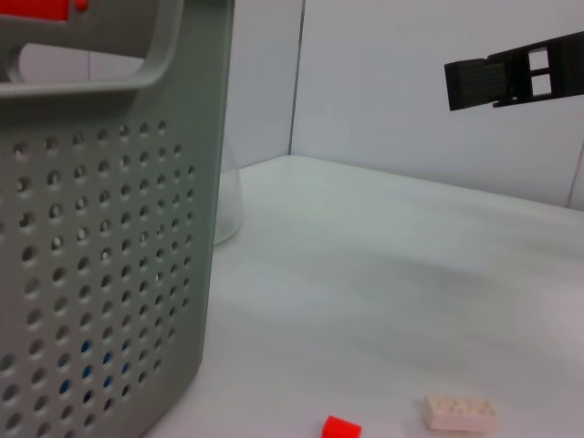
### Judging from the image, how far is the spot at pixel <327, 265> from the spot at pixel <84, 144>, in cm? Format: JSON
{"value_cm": 30.9}

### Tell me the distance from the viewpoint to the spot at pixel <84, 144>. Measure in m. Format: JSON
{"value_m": 0.169}

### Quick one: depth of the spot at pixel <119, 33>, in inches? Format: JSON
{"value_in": 11.6}

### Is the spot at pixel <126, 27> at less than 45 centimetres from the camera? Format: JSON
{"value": true}

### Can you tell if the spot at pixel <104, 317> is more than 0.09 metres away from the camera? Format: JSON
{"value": true}

